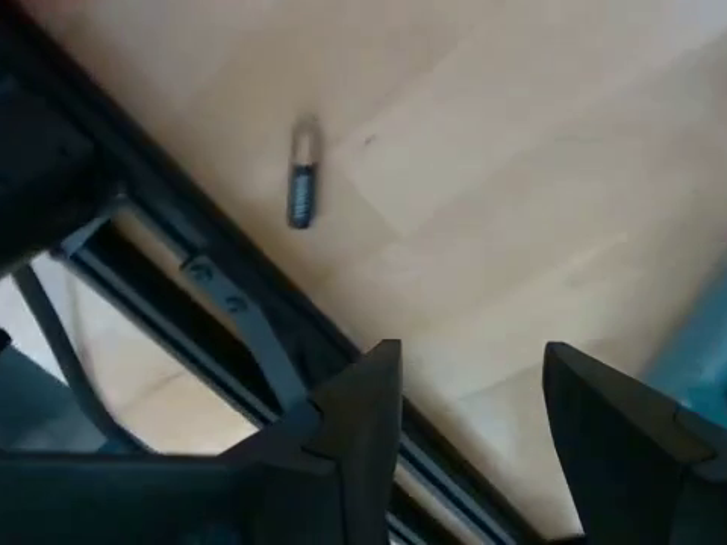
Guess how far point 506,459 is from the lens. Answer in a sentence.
Measured from the camera, point 506,459 is 10.8 inches away.
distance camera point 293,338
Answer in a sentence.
The camera is separated from point 293,338 by 9.0 inches.
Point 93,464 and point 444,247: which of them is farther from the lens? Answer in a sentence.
Comparing point 444,247 and point 93,464, the more distant object is point 444,247.
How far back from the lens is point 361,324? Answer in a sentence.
From the viewpoint of this photo, point 361,324 is 9.7 inches away.
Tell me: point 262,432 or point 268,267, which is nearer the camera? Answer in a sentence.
Comparing how far point 262,432 and point 268,267 are from the camera, the nearer is point 262,432.
